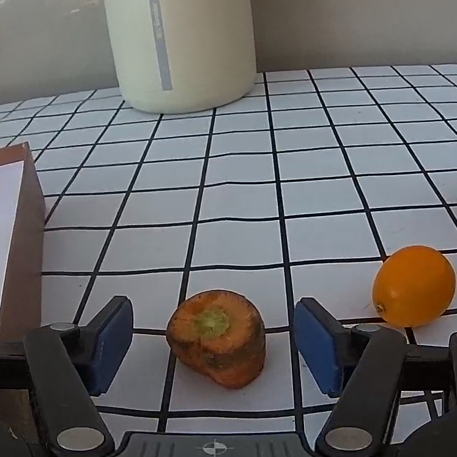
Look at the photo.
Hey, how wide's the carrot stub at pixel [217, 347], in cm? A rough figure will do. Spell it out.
Four centimetres
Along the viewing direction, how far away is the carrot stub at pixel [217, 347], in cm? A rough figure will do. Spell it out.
Fifteen centimetres
